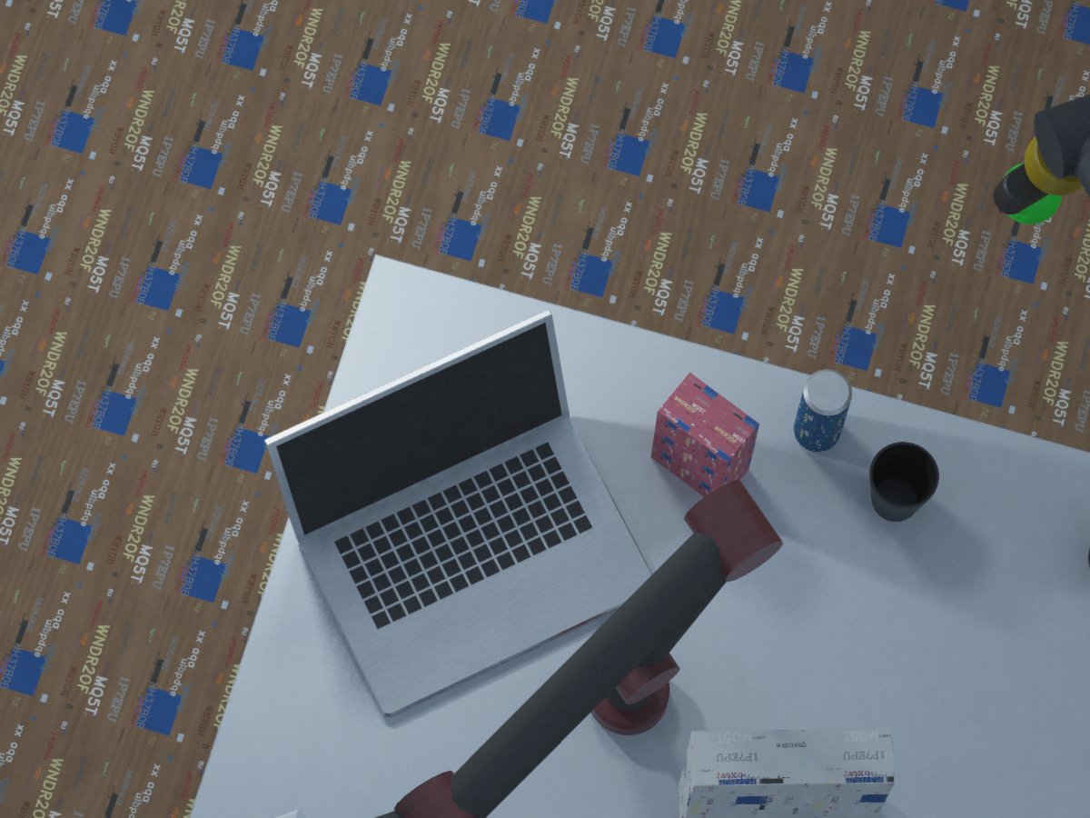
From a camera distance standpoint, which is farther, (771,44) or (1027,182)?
(771,44)

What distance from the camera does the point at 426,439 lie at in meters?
3.637

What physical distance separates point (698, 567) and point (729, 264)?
4.423ft

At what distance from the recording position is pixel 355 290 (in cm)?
450.0

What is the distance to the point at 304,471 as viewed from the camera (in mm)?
3577

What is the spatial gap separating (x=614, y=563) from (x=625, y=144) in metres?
1.043

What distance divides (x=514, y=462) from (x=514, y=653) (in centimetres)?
21.9

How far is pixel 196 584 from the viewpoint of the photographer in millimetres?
4363

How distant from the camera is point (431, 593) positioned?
3.663m

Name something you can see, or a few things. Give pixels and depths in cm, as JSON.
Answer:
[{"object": "can", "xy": [822, 410], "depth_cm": 361.1}, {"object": "laptop", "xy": [456, 516], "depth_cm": 369.2}]

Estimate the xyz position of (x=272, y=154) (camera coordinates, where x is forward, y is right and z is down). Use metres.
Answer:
(4.564, -0.372, -0.348)

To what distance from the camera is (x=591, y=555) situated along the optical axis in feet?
12.076

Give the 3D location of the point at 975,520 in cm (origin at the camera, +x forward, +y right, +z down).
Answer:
(371.3, 47.8, 12.4)

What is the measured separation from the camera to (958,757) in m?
3.625

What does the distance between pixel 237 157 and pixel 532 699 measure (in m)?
1.528

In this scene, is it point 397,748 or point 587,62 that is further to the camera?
point 587,62

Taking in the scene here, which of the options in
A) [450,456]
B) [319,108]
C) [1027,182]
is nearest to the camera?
[1027,182]

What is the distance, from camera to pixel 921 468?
3.677 m
